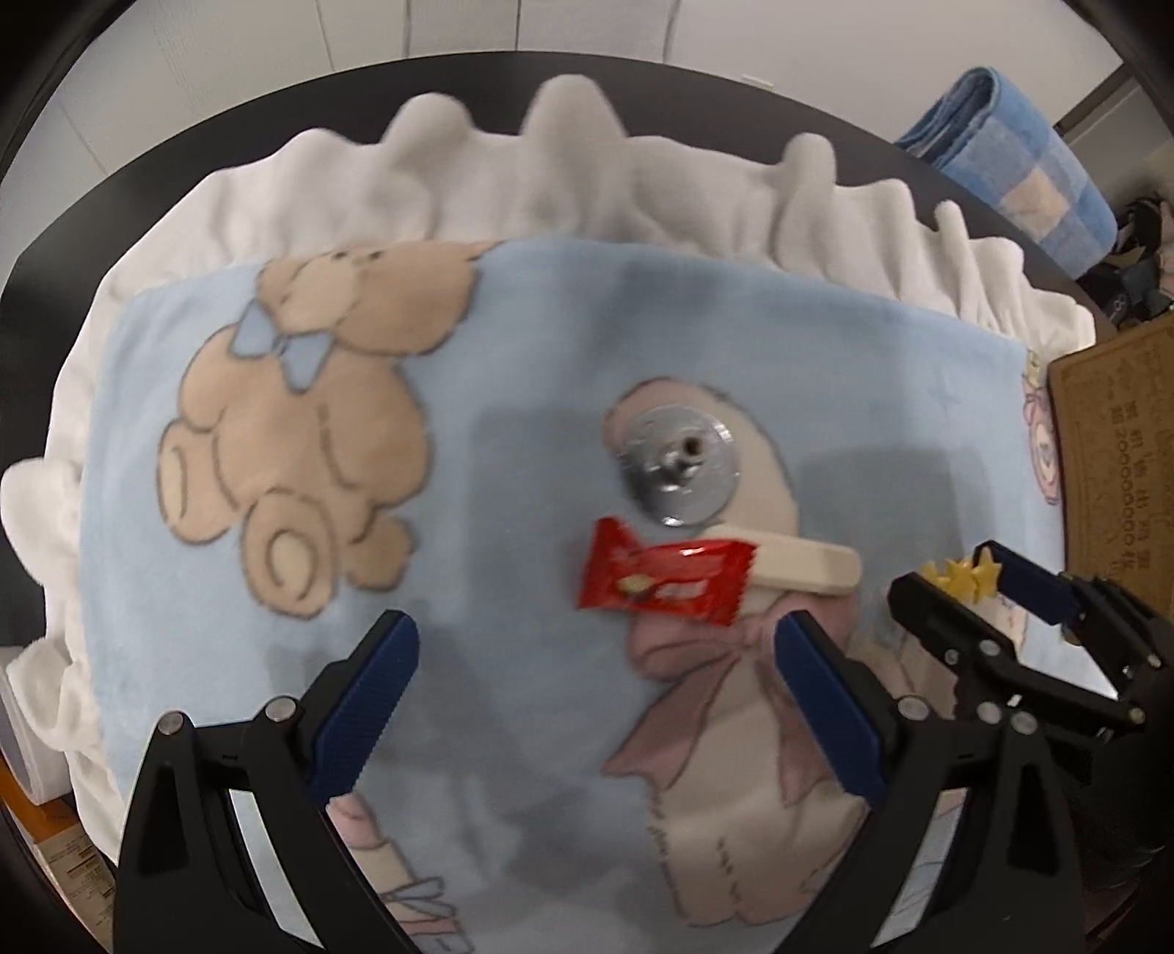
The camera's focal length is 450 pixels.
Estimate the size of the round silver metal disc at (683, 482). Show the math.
Real size ≈ 3.9 cm
Edge pixels: (666, 405), (693, 525)
Size in pixels = √((693 − 666)² + (525 − 405)²) = 123 px
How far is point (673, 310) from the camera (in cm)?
14.5
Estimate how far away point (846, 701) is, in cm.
7.1
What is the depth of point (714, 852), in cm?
12.0
